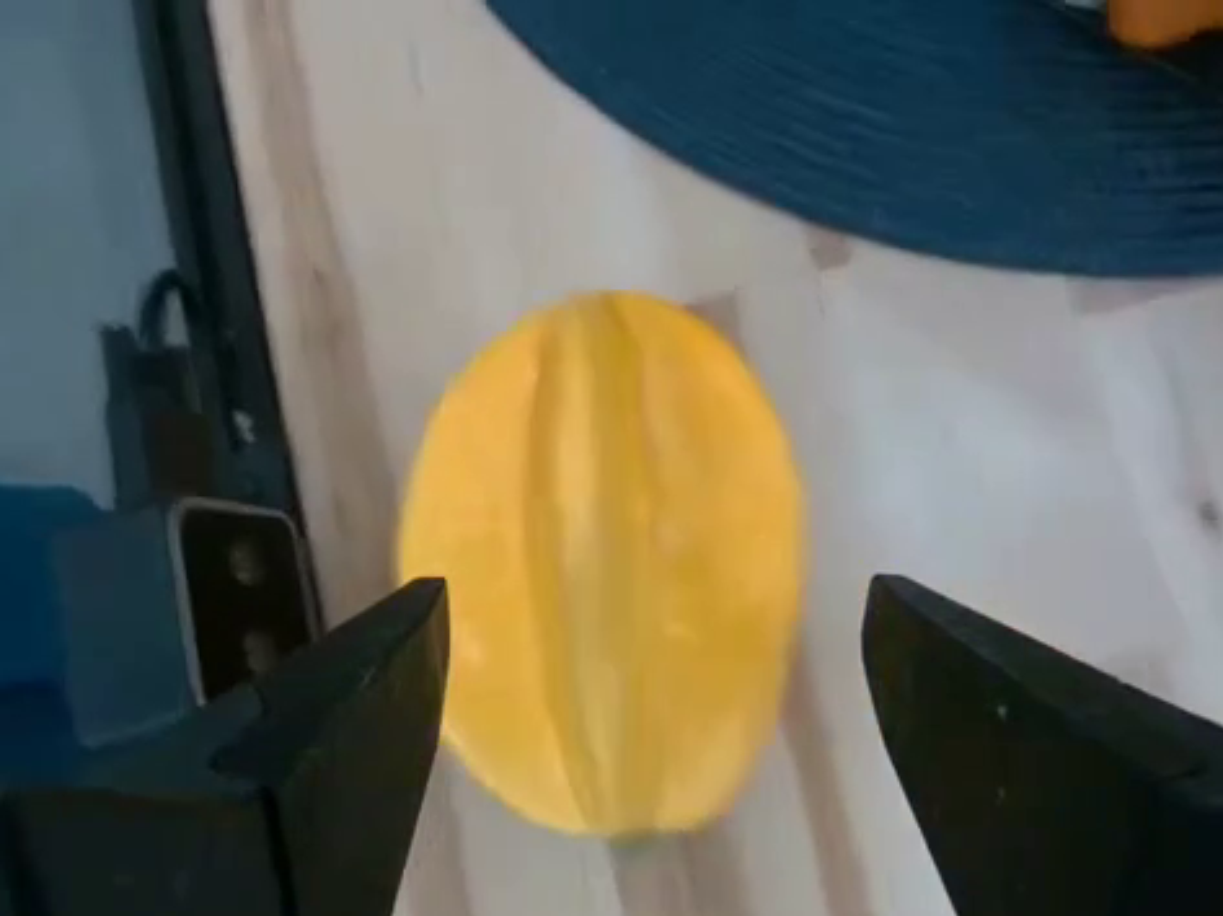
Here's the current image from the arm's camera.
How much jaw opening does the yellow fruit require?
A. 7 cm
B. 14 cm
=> A. 7 cm
